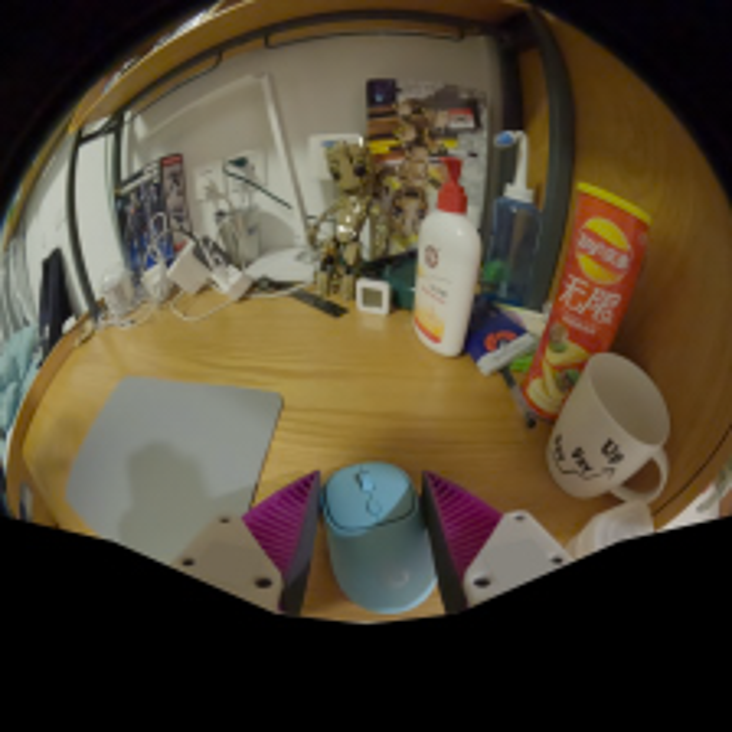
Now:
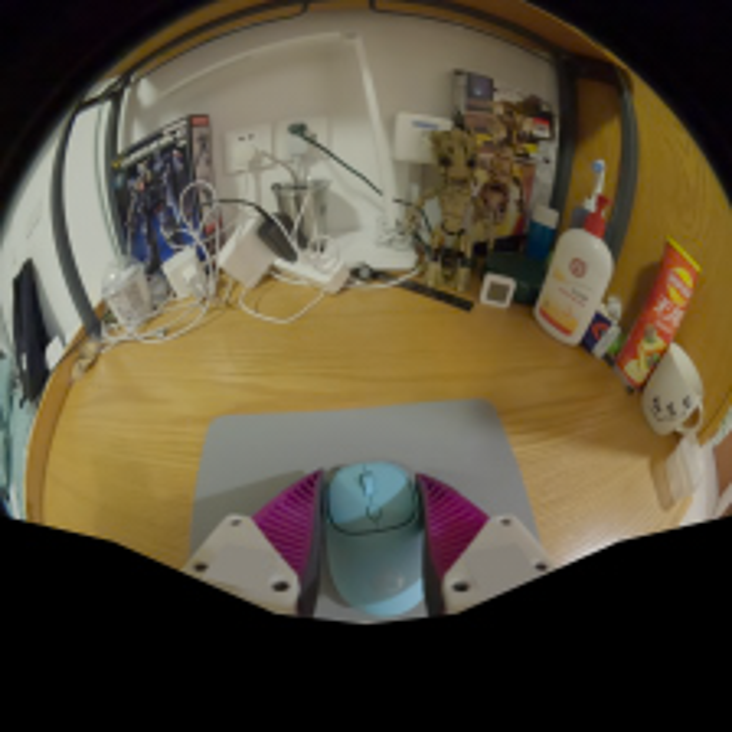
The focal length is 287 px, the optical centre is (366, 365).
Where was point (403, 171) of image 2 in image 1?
[328, 189]
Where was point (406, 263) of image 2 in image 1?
[306, 274]
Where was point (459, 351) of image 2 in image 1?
[292, 350]
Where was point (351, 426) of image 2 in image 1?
[177, 393]
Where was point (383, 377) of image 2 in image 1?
[218, 364]
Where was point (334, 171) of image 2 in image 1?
[271, 196]
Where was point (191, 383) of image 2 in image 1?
[126, 356]
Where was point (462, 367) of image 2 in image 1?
[282, 364]
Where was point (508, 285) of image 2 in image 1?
[381, 290]
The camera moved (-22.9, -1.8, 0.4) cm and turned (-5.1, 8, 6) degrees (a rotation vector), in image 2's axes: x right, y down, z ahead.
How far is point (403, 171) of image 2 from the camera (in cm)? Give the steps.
In image 1: (328, 189)
Lens distortion: too large to triangulate
Depth ≈ 40.0 cm
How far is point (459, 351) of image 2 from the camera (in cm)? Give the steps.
In image 1: (292, 350)
Lens distortion: small
Corrected for the turn = (292, 350) rotated by (5.1, -8, -6) degrees = (244, 333)
Parallax in x = 244 - 459 = -215 px
Pixels from centre = 244 - 366 = -122 px
Depth = (focal length · move right - pixels from centre · move ahead) / parallax = (287 · (-22.9) - (-122) · 0.4) / (-215) = (-6572.3 - (-48.8)) / (-215) = -6523.5 / (-215) = 30.3 cm
